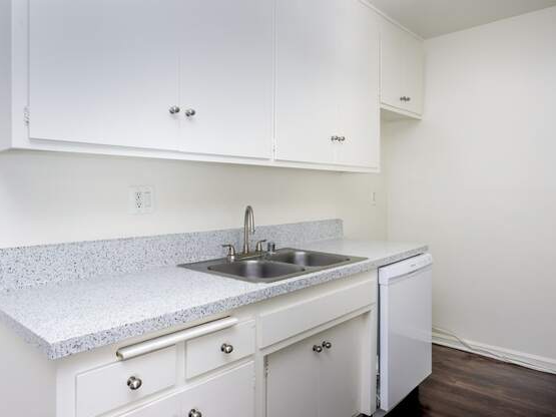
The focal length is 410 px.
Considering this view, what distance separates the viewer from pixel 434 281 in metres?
3.32

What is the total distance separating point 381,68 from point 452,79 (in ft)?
2.88

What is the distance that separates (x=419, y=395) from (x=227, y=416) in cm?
163

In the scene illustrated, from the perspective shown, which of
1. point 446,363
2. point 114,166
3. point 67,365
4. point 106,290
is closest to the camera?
point 67,365

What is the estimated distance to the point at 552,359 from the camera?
110 inches

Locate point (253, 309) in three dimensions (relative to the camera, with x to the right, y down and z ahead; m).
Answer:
(-0.08, 0.34, 1.39)

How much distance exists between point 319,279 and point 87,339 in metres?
0.93

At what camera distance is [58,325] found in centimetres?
99

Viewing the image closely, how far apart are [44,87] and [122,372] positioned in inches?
31.3

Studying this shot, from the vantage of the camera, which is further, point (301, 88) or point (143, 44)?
point (301, 88)

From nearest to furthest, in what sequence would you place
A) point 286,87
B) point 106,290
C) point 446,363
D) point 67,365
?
1. point 67,365
2. point 106,290
3. point 286,87
4. point 446,363

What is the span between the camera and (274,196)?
239cm

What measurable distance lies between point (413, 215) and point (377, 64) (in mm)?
1374

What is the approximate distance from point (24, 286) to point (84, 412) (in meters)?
0.59

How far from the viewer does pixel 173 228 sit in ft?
5.98

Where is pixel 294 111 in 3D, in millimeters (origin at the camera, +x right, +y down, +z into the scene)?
(75, -459, 1958)

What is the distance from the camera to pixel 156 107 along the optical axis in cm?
138

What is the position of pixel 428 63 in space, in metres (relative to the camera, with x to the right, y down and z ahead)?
(1.18, -1.14, 3.28)

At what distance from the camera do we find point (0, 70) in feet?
3.77

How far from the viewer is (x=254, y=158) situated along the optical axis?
1.77 metres

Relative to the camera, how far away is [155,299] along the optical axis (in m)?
1.22

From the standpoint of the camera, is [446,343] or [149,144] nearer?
[149,144]

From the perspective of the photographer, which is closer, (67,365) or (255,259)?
(67,365)
